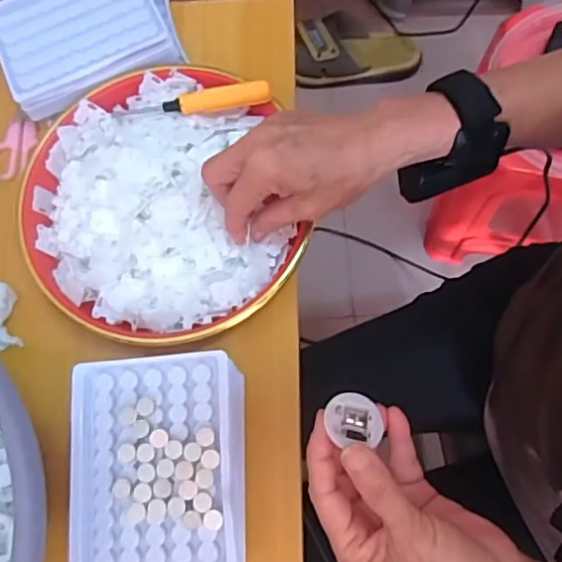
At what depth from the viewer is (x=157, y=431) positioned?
0.352 metres

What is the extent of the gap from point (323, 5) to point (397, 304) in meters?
0.516

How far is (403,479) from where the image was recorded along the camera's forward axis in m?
0.322

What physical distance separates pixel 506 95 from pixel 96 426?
0.327m

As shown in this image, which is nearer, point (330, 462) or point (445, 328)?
point (330, 462)

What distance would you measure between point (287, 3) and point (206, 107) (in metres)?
0.149

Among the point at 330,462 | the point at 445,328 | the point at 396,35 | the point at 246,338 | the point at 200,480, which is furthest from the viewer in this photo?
the point at 396,35

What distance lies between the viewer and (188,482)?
342 millimetres

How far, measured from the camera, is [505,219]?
2.627ft

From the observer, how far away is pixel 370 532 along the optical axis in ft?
0.979

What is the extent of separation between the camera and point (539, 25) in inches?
28.71

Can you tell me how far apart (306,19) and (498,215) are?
0.487m

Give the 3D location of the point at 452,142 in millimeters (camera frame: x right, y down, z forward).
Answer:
(107, -86, 365)

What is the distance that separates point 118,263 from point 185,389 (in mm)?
116

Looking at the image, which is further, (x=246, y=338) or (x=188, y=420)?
(x=246, y=338)

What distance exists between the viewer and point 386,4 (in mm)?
1065

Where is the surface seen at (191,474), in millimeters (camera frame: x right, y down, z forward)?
(-53, 114, 343)

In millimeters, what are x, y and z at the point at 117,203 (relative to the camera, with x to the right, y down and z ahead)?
(-116, -55, 432)

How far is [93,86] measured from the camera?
482 mm

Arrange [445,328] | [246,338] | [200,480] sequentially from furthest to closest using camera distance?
[445,328] → [246,338] → [200,480]

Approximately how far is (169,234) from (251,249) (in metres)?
0.059

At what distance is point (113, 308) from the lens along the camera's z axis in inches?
16.77

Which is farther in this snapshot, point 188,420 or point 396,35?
point 396,35
